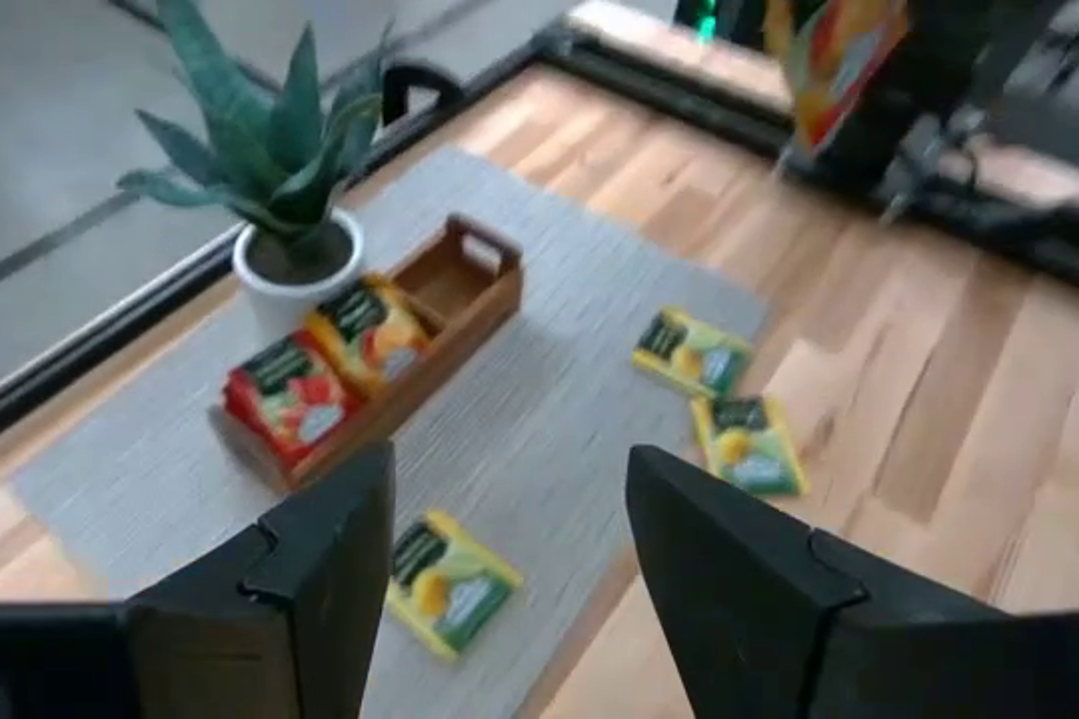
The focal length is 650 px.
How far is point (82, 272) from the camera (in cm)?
178.3
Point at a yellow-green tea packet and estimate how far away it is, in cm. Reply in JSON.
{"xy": [452, 582], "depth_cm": 40.0}
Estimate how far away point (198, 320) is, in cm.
52.9
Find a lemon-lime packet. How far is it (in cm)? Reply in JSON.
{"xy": [742, 428], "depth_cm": 46.6}
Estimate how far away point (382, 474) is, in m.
0.093
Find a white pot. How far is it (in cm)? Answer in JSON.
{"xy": [284, 302], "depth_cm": 45.4}
